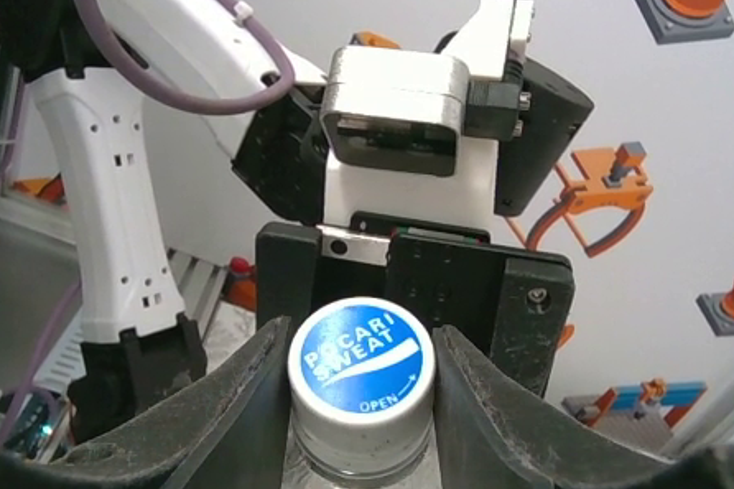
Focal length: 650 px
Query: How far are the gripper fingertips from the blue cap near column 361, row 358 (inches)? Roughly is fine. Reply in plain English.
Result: roughly 1 inch
